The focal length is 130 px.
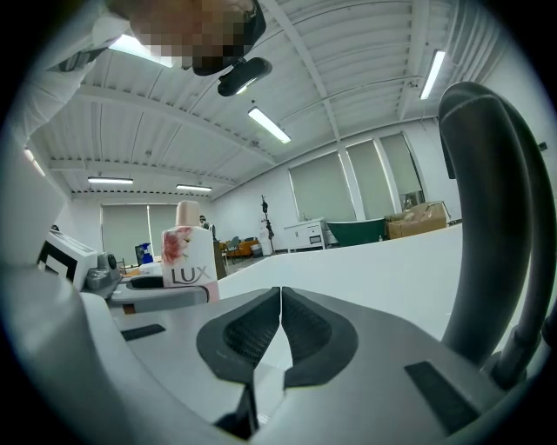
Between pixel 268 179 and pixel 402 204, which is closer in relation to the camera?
pixel 402 204

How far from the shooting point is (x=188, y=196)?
488.9cm

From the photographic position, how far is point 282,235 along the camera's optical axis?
4.166 metres

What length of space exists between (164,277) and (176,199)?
606.1cm

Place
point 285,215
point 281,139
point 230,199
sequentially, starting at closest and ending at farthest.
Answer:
point 281,139 < point 285,215 < point 230,199

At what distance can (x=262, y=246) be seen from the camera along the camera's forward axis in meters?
4.166

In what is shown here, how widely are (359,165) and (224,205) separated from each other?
5081 millimetres

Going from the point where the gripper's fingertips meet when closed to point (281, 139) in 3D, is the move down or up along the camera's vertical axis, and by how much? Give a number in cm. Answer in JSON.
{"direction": "up", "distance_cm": 180.8}

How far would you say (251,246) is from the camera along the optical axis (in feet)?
13.713

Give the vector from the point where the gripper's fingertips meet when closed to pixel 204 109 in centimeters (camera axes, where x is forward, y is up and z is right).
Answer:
(149.4, 194.2, -127.0)

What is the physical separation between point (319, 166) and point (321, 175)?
267 mm

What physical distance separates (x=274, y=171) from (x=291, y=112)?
2122mm

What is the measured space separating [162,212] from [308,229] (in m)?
5.347

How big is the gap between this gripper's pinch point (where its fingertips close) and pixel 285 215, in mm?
3981

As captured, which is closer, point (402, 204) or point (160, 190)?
point (402, 204)

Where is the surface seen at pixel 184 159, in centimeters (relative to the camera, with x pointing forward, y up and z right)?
(272.4, 161.8, -244.0)

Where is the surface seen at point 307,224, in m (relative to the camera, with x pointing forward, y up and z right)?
(3.195, -0.049, 0.669)

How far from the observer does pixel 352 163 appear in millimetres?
3067

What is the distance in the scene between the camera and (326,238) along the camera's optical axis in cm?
329.8

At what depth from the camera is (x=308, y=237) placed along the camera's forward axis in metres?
3.214

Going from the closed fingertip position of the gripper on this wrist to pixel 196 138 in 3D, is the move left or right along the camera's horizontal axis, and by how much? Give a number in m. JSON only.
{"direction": "left", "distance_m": 1.763}

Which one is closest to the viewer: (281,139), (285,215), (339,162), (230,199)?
(281,139)

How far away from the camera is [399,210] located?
2527mm

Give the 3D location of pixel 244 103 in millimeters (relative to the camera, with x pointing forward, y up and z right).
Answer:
(1732, 2020, -603)

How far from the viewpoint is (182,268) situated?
0.113 metres

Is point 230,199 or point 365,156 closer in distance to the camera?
point 365,156

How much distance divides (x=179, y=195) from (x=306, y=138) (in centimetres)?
519.6
